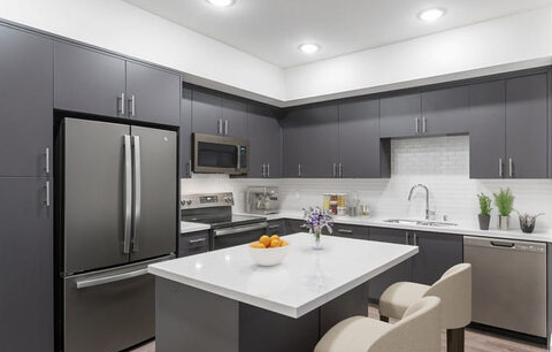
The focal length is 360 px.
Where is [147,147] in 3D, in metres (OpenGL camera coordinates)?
(-1.07, 0.24, -3.14)

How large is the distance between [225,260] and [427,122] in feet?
8.88

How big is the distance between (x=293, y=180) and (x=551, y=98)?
3230 mm

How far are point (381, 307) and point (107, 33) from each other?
2901mm

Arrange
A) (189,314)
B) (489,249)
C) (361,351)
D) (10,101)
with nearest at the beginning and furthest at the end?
(361,351)
(189,314)
(10,101)
(489,249)

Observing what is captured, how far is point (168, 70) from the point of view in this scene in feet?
11.0

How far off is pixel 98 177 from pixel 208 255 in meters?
1.17

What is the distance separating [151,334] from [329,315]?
177cm

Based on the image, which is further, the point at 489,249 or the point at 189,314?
the point at 489,249

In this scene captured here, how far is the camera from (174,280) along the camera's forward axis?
1882 millimetres

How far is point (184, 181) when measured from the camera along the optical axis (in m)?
4.21

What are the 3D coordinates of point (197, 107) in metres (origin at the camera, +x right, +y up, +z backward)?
(-0.84, 0.73, -3.97)

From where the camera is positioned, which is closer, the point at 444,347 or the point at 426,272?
the point at 444,347

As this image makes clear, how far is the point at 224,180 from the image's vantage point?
4.63m

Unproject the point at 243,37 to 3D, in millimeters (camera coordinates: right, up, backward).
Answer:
(-331, 1439, -3812)

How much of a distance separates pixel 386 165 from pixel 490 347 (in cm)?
214

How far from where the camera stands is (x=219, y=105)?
13.8 ft

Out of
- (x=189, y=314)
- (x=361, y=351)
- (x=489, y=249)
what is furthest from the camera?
(x=489, y=249)

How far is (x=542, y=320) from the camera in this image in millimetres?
2821

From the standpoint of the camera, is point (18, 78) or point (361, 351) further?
point (18, 78)

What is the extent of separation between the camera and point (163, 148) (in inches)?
128

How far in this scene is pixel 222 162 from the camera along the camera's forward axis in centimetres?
416

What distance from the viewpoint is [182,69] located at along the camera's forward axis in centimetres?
358
